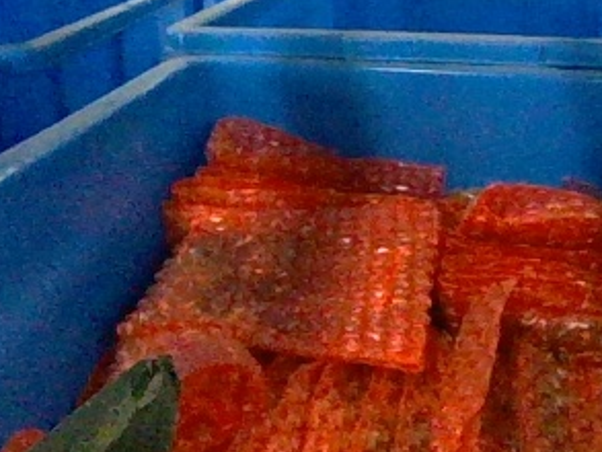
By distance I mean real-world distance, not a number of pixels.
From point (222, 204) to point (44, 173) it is 11.9 centimetres.
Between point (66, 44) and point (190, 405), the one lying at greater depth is point (66, 44).
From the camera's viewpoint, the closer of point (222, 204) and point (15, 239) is point (15, 239).
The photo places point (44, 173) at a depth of 36.6 centimetres.
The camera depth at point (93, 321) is 40.3 centimetres.
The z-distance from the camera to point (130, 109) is 43.7 centimetres.
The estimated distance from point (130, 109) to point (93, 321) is 10.9 centimetres.
